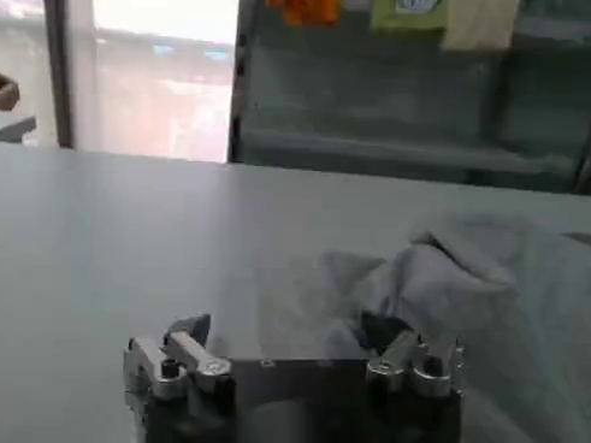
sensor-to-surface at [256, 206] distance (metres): 0.43
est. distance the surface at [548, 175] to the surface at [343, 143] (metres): 0.64
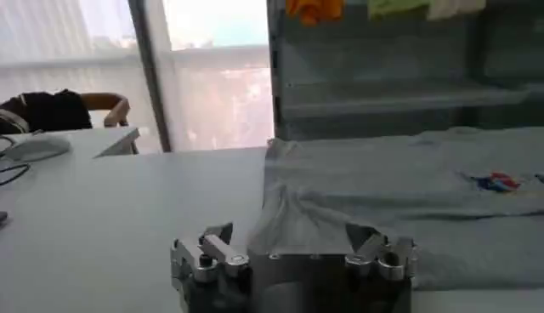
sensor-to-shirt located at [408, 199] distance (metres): 0.33
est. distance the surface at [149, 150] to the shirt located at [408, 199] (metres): 1.76
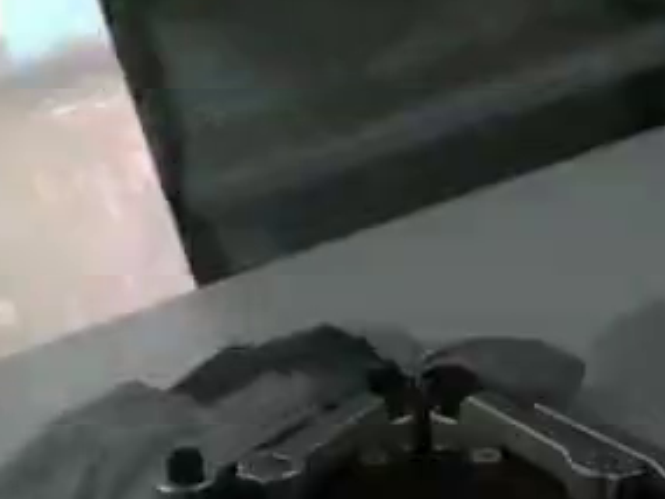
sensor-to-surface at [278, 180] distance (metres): 1.11
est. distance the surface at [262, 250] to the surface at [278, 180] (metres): 0.43
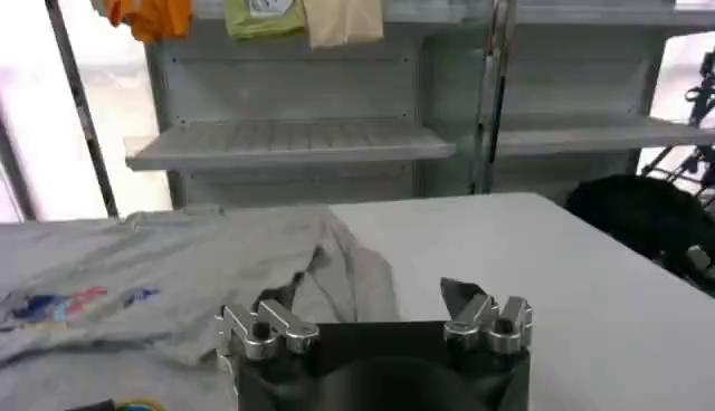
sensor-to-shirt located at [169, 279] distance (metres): 0.36
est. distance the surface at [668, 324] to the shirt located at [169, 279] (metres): 0.44
